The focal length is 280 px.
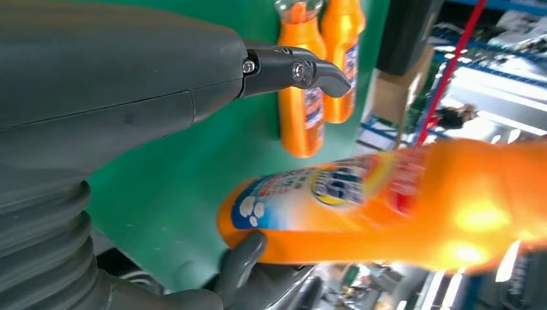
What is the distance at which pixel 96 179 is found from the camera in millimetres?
268

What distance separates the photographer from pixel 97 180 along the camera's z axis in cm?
27.0
